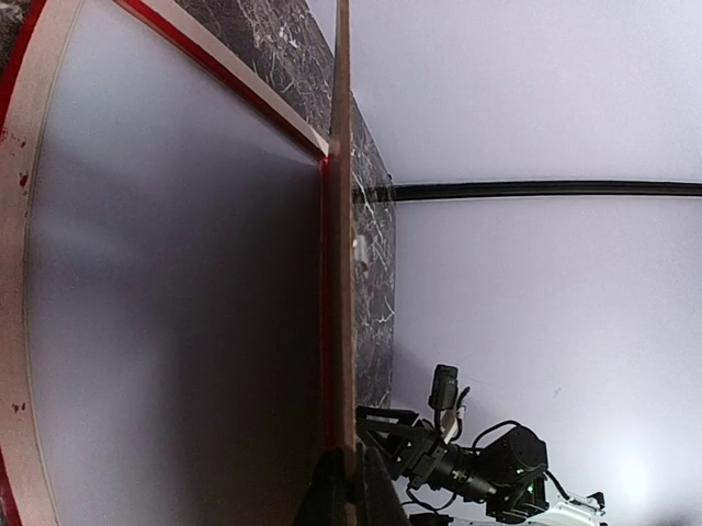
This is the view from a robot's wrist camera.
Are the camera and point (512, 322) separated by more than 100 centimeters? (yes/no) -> No
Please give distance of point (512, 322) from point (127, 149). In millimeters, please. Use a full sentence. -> A straight line from point (512, 322) to point (127, 149) would be 861 millimeters long.
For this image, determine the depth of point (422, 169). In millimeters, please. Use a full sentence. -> Along the camera's viewing axis, point (422, 169) is 854 millimeters out.
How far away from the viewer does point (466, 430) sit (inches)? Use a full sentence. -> From the lens, point (466, 430) is about 31.1 inches away.
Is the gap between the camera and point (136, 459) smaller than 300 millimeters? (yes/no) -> Yes
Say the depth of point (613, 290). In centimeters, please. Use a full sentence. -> From the lens, point (613, 290) is about 75.9 centimeters away.
